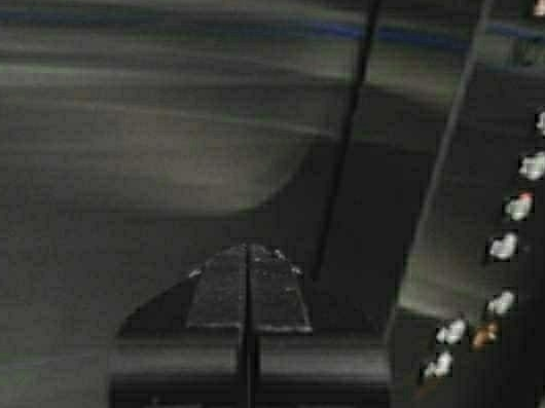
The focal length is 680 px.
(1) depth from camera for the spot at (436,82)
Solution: approx. 382 millimeters
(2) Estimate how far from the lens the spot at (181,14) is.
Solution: approx. 331 millimeters
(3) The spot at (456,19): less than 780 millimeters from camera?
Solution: yes
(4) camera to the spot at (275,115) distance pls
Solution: approx. 395 millimeters
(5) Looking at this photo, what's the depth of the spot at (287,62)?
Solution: approx. 387 millimeters
